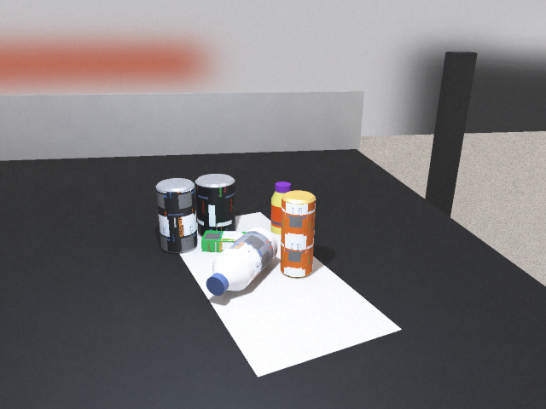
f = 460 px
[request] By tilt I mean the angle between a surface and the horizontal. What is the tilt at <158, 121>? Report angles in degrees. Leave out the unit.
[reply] 90
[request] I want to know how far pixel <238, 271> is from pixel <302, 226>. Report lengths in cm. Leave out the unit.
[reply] 12
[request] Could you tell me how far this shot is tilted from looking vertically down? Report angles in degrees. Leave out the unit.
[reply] 69
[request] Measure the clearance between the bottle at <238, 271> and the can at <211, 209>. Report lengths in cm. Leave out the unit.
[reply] 8
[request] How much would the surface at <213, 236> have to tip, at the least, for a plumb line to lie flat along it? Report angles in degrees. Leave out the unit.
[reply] 88
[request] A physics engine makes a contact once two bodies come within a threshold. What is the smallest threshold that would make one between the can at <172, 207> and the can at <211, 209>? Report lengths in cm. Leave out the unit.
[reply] 2
